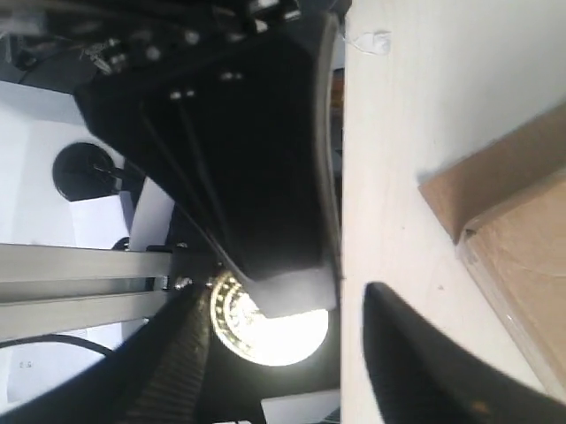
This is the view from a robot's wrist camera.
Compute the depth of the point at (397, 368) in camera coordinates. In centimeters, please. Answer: about 9 centimeters
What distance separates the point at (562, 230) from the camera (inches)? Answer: about 8 inches
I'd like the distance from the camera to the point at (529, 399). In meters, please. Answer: about 0.07 meters
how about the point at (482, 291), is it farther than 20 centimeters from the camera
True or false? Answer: true
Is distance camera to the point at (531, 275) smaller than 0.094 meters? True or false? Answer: false
